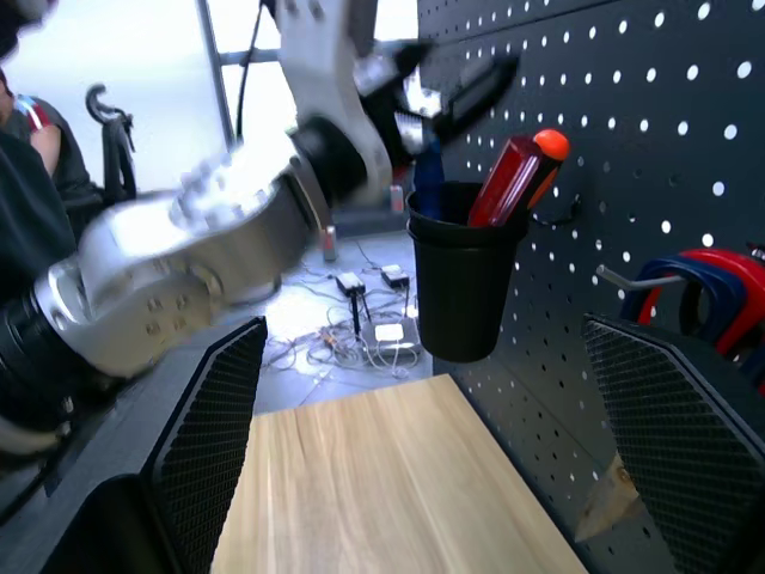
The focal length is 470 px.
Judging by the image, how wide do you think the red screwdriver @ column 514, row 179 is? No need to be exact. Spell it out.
three centimetres
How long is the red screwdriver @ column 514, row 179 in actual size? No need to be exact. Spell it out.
six centimetres
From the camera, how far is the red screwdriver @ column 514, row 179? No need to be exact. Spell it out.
twenty-six centimetres
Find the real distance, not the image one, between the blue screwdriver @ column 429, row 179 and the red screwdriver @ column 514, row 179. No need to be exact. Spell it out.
five centimetres
